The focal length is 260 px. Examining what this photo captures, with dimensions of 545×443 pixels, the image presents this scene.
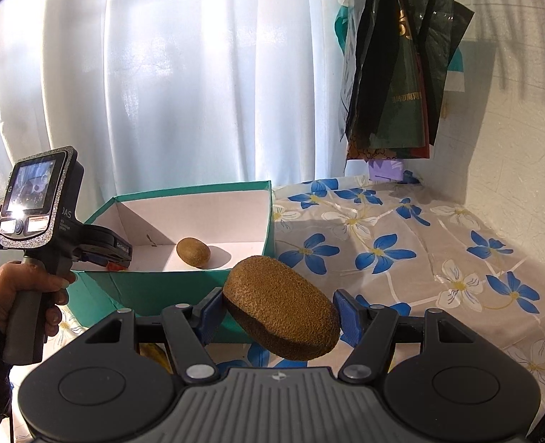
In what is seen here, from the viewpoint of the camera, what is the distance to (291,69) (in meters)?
0.524

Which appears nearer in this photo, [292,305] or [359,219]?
[292,305]

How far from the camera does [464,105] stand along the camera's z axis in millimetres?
414

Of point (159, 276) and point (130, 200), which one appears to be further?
point (130, 200)

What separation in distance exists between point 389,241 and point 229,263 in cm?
26.3

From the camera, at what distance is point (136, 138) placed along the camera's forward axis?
0.513m

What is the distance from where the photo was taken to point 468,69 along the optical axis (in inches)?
14.48

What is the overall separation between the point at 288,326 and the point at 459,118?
1.906 feet

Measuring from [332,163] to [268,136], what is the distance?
0.612 feet

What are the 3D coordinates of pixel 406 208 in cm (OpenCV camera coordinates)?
(25.8, -2.7, 47.0)

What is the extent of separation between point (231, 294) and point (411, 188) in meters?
0.611

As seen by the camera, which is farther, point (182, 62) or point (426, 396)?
point (182, 62)

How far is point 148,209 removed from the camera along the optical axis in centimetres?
42.4

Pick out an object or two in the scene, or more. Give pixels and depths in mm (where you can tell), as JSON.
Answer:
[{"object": "large kiwi", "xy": [281, 307], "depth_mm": 115}, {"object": "yellow fruit", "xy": [154, 353]}, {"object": "box", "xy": [190, 296], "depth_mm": 240}, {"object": "cloth", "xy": [436, 247], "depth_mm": 390}]

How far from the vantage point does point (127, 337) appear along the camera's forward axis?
2.58 inches

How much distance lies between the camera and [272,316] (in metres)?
0.113

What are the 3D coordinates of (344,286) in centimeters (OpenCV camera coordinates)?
(9.6, 8.7, 34.0)

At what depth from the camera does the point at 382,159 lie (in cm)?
46.8
